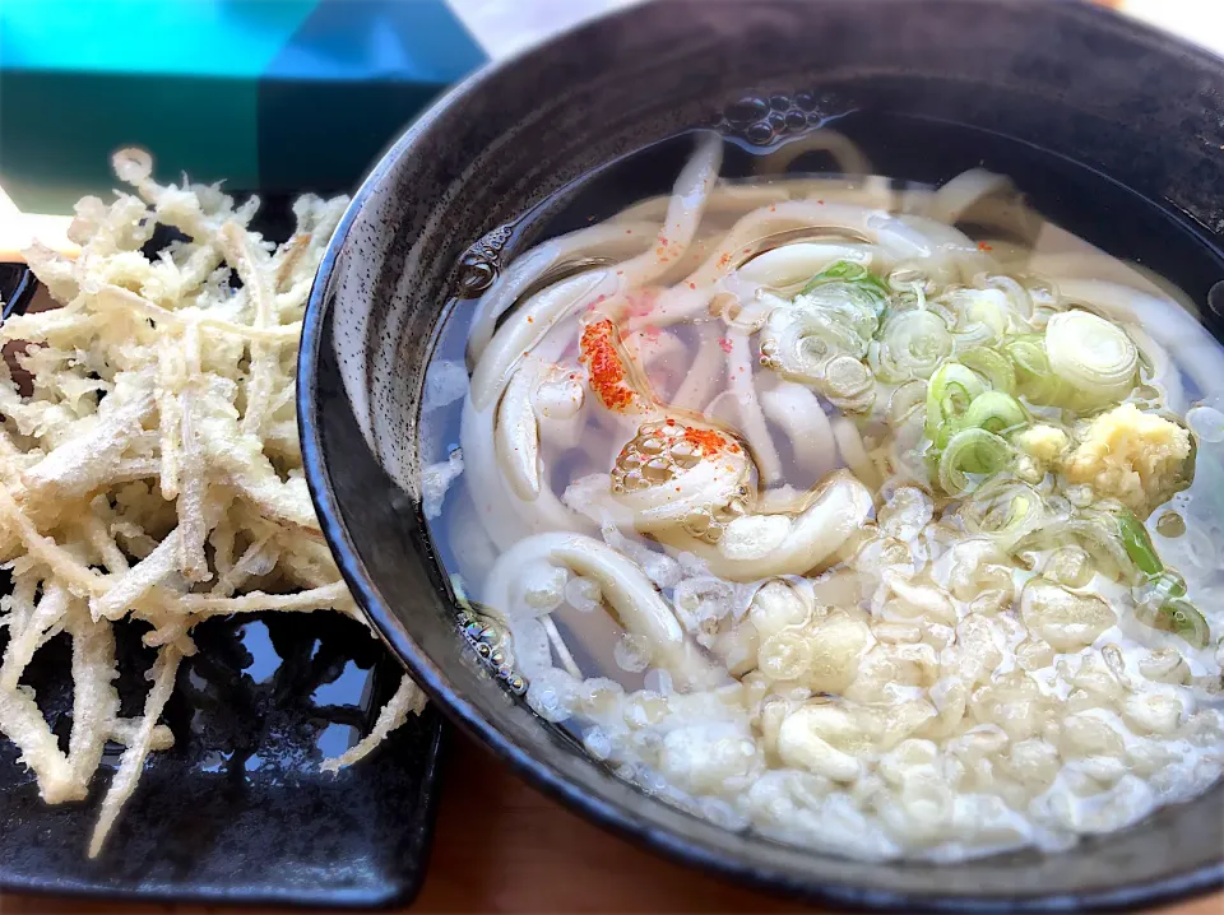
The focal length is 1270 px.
<question>Calculate the distance from the grated ginger at 1131,458 to the sliced green onion at 1092,356. I need it in centimeters.</question>
<answer>approximately 2.2 centimetres</answer>
<question>Could you estimate how far the point at 135,491 is from the camera in centimeters?</question>
<answer>approximately 24.2 centimetres</answer>
<question>is the grated ginger further away than 30 centimetres from cam
True or false?</question>
<answer>false</answer>
<question>Give me the range from the camera to the sliced green onion at 1092,356. I need it in centimeters.</question>
<answer>approximately 22.1 centimetres</answer>
